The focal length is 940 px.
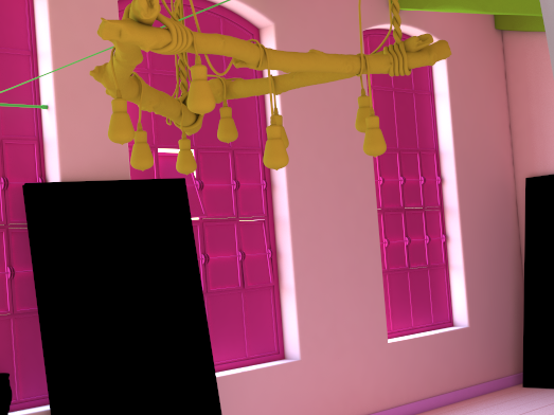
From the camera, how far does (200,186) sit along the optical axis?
7506 mm

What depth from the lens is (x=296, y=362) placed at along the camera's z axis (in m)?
7.76

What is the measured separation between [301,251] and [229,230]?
651 mm

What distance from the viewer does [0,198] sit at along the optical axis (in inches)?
254

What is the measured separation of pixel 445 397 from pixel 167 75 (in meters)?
4.07

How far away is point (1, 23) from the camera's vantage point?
21.6ft

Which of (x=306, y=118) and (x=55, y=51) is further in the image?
(x=306, y=118)

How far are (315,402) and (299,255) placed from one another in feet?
4.07

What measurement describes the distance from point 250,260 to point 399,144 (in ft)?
7.42

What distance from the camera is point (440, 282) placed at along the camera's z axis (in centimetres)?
943

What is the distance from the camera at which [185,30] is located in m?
3.41

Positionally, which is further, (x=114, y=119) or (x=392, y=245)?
(x=392, y=245)

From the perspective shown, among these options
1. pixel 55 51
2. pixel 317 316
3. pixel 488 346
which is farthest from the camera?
pixel 488 346

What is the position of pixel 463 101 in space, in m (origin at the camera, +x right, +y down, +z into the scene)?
(1.93, -1.10, 9.59)

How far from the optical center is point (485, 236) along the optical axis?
965 centimetres

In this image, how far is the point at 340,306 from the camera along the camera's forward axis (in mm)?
8155

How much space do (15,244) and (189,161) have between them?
226 cm

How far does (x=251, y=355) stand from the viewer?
25.4 feet

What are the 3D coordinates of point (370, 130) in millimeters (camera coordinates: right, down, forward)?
(402, -331, 4033)

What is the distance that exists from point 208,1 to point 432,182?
10.2 feet

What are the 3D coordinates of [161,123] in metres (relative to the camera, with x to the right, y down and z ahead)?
(-0.88, -0.65, 7.36)

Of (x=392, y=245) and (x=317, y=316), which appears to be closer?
(x=317, y=316)

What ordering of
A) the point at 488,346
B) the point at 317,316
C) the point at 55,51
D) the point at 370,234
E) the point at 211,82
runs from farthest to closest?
the point at 488,346 > the point at 370,234 > the point at 317,316 > the point at 55,51 > the point at 211,82
